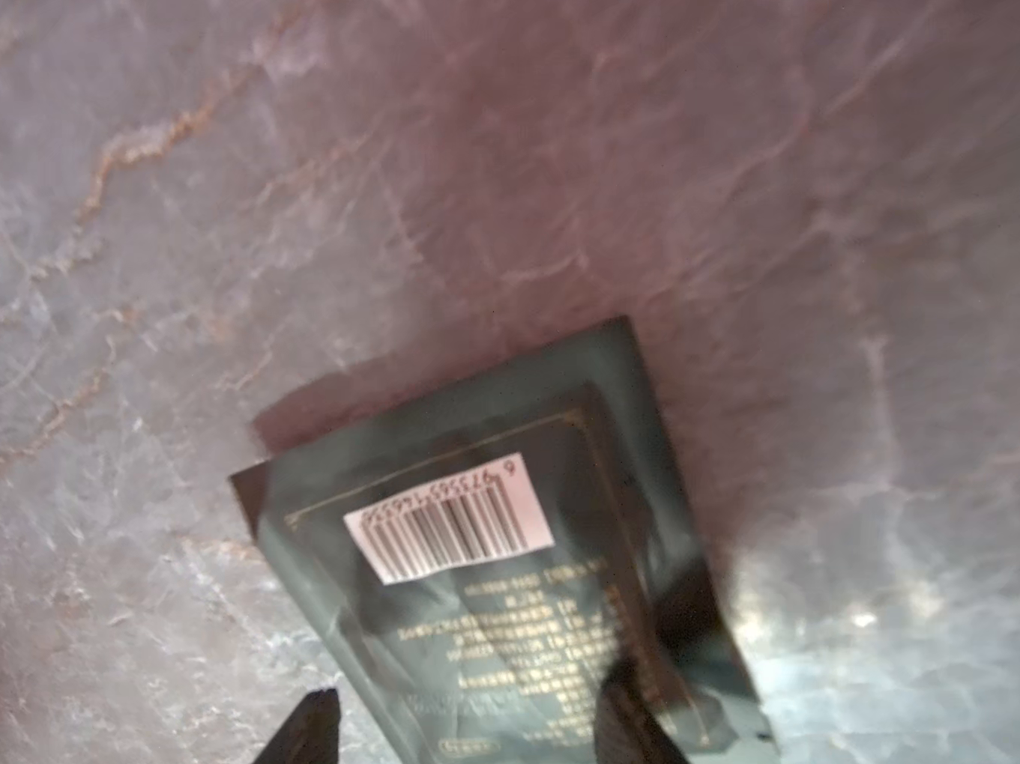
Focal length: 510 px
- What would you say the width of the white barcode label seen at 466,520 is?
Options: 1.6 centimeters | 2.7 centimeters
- 1.6 centimeters
